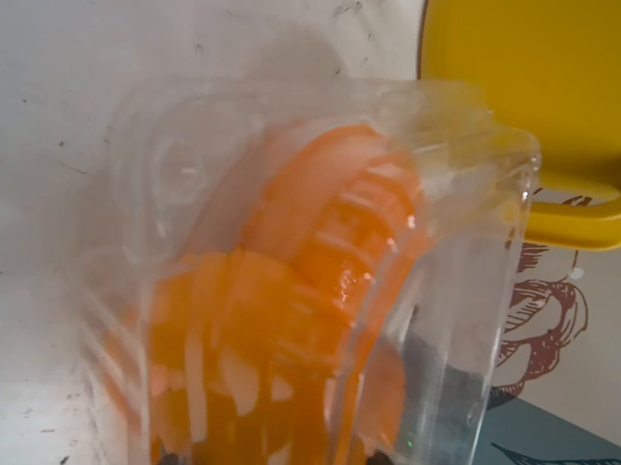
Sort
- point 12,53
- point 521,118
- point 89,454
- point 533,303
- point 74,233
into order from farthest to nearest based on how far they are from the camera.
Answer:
point 533,303
point 521,118
point 89,454
point 74,233
point 12,53

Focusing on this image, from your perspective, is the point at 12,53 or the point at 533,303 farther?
the point at 533,303

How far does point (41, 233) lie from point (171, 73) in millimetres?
59

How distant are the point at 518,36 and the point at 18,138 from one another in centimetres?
21.5

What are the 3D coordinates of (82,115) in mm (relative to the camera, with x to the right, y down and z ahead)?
(-62, -30, 114)

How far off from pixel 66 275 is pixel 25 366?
0.085 feet

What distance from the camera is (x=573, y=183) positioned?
22.9 centimetres

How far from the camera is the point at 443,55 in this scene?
0.795 feet

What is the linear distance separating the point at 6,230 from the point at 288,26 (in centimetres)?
11.9

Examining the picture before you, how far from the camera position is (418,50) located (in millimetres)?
256

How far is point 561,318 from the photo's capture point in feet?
1.16

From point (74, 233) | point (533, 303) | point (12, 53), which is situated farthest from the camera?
point (533, 303)

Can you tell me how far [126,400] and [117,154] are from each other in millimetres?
80

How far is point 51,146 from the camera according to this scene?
4.30 inches

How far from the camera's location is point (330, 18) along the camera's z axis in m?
0.19

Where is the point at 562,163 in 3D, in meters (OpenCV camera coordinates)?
(0.122, -0.032, 0.226)

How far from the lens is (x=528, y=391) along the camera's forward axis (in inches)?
13.93

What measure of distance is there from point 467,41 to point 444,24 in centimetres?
1.7

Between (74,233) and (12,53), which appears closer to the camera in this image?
(12,53)

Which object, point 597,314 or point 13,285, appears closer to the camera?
point 13,285

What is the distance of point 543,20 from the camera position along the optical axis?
0.681 ft

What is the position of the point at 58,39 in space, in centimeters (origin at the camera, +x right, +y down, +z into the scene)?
(-6.4, -4.6, 10.5)

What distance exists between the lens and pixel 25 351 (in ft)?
0.38
